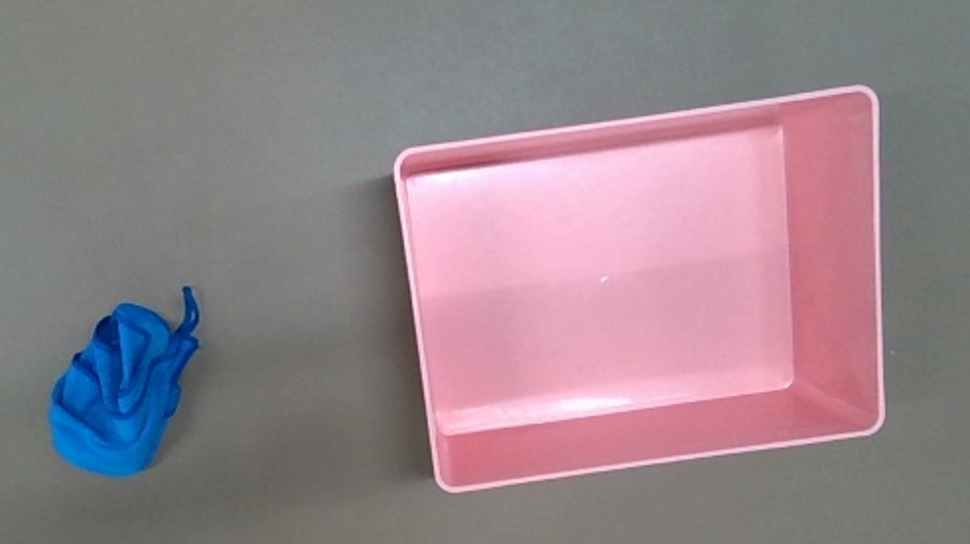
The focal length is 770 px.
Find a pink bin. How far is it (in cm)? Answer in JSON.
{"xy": [645, 290], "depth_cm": 60.9}
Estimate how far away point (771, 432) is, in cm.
56.0
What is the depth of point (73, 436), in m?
0.605
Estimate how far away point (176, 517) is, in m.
0.649
